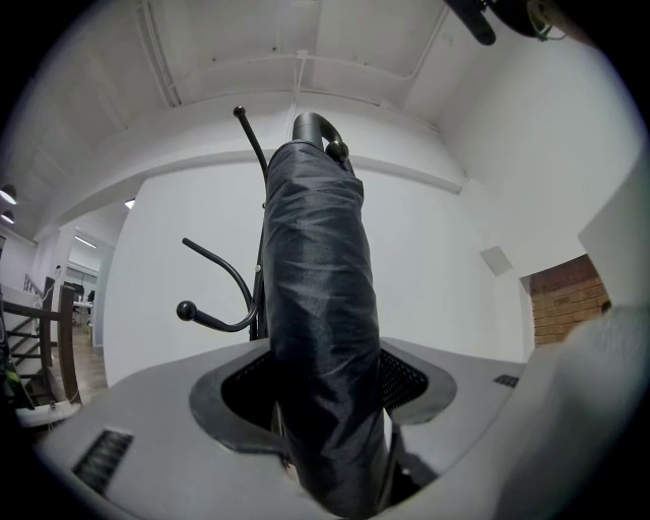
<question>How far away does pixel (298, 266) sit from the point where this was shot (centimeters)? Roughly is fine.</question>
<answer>~8 centimetres</answer>
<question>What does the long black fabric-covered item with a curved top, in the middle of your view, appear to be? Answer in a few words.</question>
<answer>A folded umbrella</answer>
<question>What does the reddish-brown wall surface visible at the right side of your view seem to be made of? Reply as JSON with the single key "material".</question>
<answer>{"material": "brick"}</answer>
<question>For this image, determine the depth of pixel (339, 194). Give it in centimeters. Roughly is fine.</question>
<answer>~9 centimetres</answer>
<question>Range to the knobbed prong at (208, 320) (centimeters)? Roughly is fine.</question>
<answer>~15 centimetres</answer>
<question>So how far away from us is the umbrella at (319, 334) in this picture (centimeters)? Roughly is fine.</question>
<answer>~7 centimetres</answer>
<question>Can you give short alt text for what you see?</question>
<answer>Black umbrella by a hooked stand</answer>
